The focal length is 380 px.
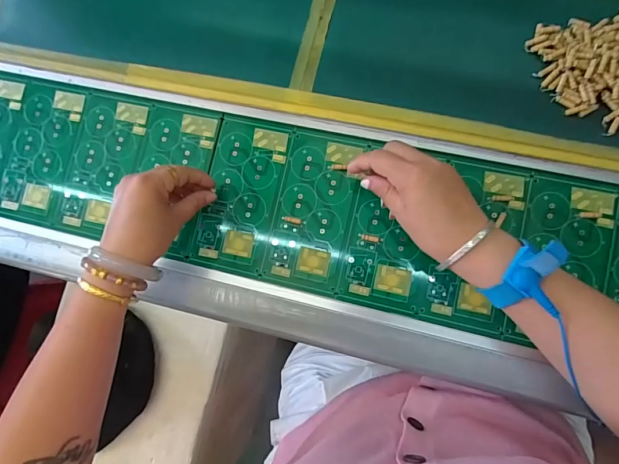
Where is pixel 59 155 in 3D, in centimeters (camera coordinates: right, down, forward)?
(-28.0, -8.5, 42.9)

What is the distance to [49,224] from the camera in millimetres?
421

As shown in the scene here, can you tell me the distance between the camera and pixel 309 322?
378mm

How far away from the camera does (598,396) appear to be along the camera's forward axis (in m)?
0.281

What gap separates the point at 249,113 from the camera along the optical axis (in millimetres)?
406

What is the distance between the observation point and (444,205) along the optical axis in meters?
0.291

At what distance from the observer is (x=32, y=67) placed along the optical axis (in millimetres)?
440

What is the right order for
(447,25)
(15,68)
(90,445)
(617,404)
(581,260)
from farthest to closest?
(15,68), (447,25), (581,260), (90,445), (617,404)

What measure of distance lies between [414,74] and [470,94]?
0.061 meters

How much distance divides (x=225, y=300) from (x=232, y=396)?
1.426 ft

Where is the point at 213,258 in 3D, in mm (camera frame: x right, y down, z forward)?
(-100, 28, 399)

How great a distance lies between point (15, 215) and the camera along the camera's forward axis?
424 mm

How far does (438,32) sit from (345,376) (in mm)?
407

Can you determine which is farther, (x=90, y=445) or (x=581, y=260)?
(x=581, y=260)

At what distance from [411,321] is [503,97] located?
0.240 m

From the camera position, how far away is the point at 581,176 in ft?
1.192

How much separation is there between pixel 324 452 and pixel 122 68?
1.391 ft

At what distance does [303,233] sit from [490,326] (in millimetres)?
199

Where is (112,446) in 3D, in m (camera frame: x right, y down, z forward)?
(-0.302, 0.329, 0.587)

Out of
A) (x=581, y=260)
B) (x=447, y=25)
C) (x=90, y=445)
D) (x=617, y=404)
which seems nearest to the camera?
(x=617, y=404)

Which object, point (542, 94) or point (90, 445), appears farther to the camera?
point (542, 94)

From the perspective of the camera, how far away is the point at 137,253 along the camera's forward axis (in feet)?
1.070

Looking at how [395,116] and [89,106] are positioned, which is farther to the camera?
[89,106]
